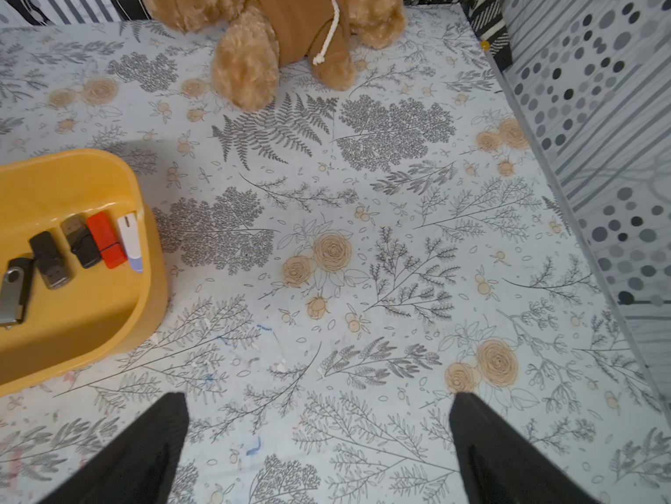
Prompt: Which one's nearer to the gripper jaws — the teddy bear or the dark usb flash drive at (78, 235)?
Response: the dark usb flash drive

